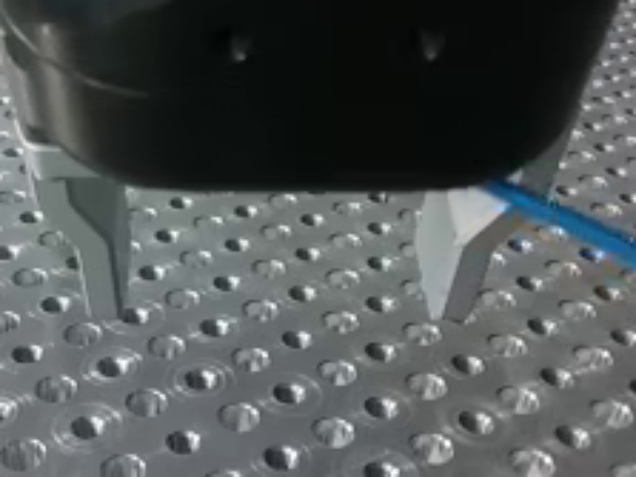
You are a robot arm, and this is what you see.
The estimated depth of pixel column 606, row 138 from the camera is 339mm.
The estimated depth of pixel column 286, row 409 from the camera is 186mm.
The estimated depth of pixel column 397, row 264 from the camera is 244mm.
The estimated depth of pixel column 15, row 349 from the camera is 191mm.
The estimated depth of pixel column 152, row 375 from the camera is 190mm.
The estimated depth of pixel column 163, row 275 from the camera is 224mm.
